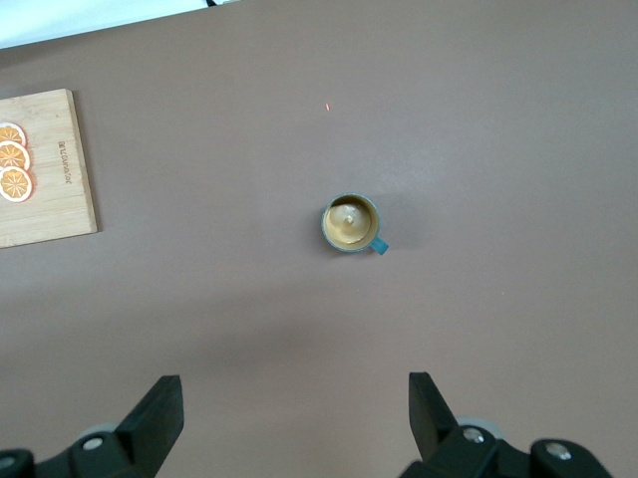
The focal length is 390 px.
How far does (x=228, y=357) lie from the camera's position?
662mm

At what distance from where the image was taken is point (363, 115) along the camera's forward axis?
62.8 cm

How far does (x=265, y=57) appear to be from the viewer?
2.068 ft

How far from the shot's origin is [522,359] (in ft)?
2.091

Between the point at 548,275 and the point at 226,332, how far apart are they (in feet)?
1.787

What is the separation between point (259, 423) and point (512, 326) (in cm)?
46.0

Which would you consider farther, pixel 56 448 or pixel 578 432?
pixel 56 448

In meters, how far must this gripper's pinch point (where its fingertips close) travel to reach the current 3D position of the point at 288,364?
0.519

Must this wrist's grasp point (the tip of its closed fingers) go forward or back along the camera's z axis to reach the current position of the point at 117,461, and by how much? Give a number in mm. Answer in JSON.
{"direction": "back", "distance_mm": 68}

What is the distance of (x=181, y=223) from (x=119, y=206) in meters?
0.113

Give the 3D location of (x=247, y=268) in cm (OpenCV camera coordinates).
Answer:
(-12.4, 4.7, 65.1)

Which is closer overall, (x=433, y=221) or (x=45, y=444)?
(x=433, y=221)

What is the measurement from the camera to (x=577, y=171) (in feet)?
2.023

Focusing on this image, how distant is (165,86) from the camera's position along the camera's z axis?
0.641m

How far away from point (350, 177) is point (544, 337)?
416mm

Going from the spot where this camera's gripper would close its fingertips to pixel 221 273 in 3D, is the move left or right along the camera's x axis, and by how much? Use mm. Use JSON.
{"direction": "left", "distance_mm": 158}

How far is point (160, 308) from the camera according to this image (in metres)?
0.662

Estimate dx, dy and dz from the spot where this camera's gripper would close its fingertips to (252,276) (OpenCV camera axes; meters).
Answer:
(-0.105, 0.001, 0.488)

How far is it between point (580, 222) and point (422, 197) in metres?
0.260

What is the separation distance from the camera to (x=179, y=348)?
26.17 inches

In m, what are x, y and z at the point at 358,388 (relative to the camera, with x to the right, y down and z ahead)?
(0.063, 0.252, 0.654)

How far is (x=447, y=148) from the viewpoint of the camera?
0.625m

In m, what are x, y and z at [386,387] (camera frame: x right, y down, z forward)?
(0.110, 0.250, 0.651)

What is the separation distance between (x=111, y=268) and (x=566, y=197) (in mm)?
771

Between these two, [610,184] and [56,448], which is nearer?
[610,184]
